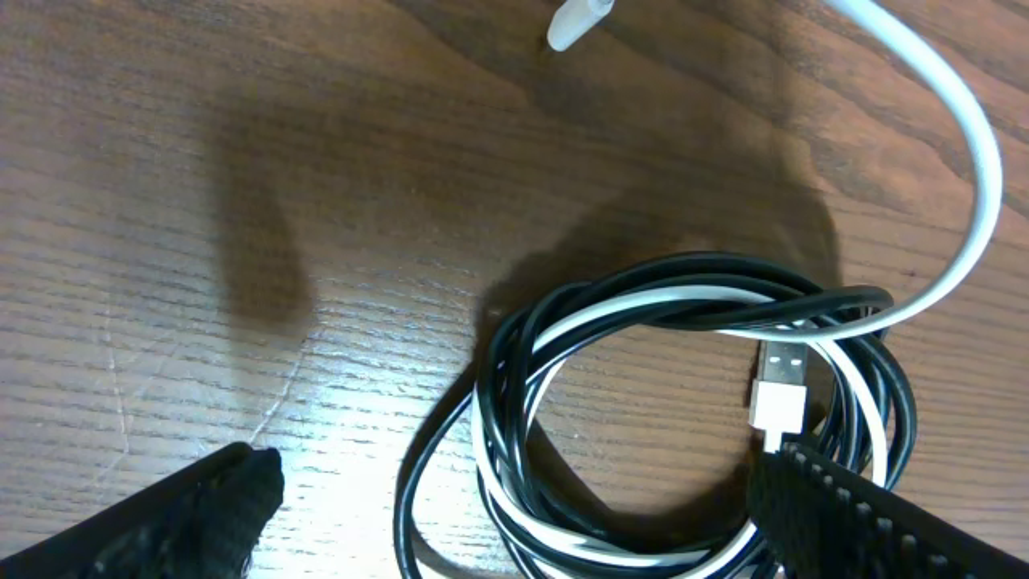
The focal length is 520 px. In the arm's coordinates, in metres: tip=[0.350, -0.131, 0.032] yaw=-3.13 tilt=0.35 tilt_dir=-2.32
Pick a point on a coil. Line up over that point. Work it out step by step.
Coil: pixel (676, 314)
Spot straight below the gripper: (485, 413)
Offset right in the image ≈ 0.043 m
Offset up in the image ≈ 0.023 m
Image right, in the arm's axes = (cos(yaw), sin(yaw)) = (cos(-3.13), sin(-3.13)) = (-1.000, -0.012)
Image up, in the arm's axes = (-sin(yaw), cos(yaw)) = (0.012, -1.000)
Move = offset right × image right + offset up × image up = 0.043 × (-1.000, -0.012) + 0.023 × (0.012, -1.000) = (-0.043, -0.024) m
New position = tip + move = (0.350, -0.131) + (-0.043, -0.024) = (0.307, -0.155) m
Length of the move = √((-0.043)² + (-0.024)²) = 0.049 m
Lined up already (within 0.02 m)? 0.049 ≥ 0.02, so no
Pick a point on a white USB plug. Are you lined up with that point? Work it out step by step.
White USB plug: pixel (778, 396)
Spot straight below the gripper: (485, 413)
Offset right in the image ≈ 0.085 m
Offset up in the image ≈ -0.005 m (as if seen from straight overhead; perspective puts the point's pixel above the landing spot)
Image right, in the arm's axes = (cos(yaw), sin(yaw)) = (cos(-3.13), sin(-3.13)) = (-1.000, -0.012)
Image up, in the arm's axes = (-sin(yaw), cos(yaw)) = (0.012, -1.000)
Move = offset right × image right + offset up × image up = 0.085 × (-1.000, -0.012) + (-0.005) × (0.012, -1.000) = (-0.085, 0.004) m
New position = tip + move = (0.350, -0.131) + (-0.085, 0.004) = (0.265, -0.127) m
Length of the move = √((-0.085)² + 0.004²) = 0.085 m
Lined up (within 0.02 m)? 0.085 ≥ 0.02, so no
